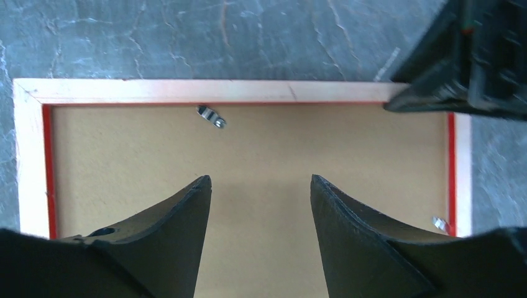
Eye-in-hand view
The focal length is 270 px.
By how much should the gripper move forward to bring its tips level with the small metal clip located at [207, 113]?
Around 2.4 inches.
sideways offset the small metal clip located at [207, 113] vs gripper
Left 1.5 inches.
